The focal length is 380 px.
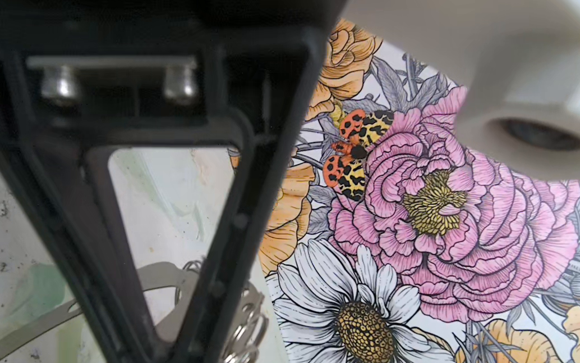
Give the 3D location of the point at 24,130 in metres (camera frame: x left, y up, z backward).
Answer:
(0.046, 0.008, -0.063)

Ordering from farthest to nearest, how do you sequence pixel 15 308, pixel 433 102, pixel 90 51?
pixel 433 102
pixel 15 308
pixel 90 51

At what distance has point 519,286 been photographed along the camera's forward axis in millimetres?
580

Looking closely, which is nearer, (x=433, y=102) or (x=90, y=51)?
(x=90, y=51)

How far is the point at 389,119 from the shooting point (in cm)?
69.8

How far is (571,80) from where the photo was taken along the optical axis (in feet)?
0.255

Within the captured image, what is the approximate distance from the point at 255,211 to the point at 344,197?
62.1cm

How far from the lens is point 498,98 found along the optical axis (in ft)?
0.286

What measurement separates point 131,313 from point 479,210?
0.637m

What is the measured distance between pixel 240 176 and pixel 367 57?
2.339ft

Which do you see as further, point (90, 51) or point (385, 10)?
point (385, 10)

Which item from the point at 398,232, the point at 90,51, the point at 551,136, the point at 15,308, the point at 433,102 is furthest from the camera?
the point at 433,102

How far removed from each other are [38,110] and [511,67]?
9.2cm

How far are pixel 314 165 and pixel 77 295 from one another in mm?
650

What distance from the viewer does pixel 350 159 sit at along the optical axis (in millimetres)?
698

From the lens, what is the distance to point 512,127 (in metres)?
0.096

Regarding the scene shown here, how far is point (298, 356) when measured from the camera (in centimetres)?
63.4

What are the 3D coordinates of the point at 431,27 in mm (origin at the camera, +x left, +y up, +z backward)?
(-31, 32, -96)

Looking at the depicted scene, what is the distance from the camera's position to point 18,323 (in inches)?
7.99

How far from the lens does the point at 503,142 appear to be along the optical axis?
0.331 feet

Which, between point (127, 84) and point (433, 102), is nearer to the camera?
point (127, 84)

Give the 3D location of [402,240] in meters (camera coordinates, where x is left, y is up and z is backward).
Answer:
(-0.182, -0.096, -0.639)
